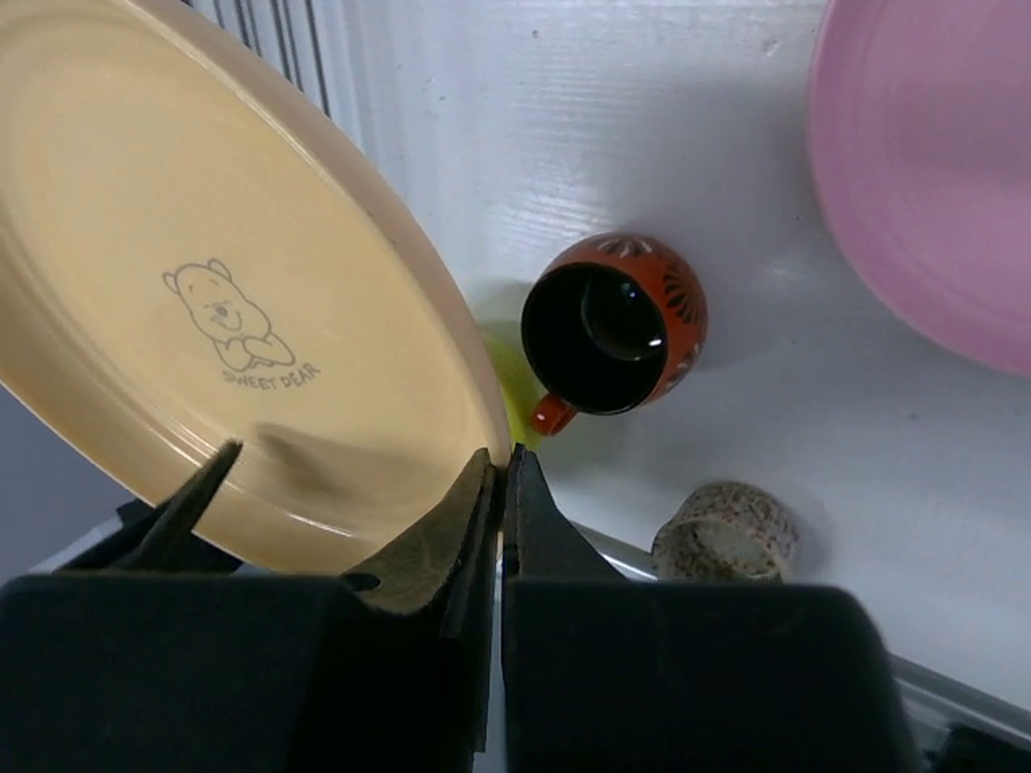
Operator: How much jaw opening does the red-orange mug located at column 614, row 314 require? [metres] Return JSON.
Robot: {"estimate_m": 0.086}
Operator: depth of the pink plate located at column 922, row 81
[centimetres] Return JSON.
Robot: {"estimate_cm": 22.3}
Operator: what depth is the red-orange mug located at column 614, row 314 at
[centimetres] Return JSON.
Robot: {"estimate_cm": 32.2}
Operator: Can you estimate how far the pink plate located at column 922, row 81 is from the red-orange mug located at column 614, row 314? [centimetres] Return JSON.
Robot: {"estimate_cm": 15.6}
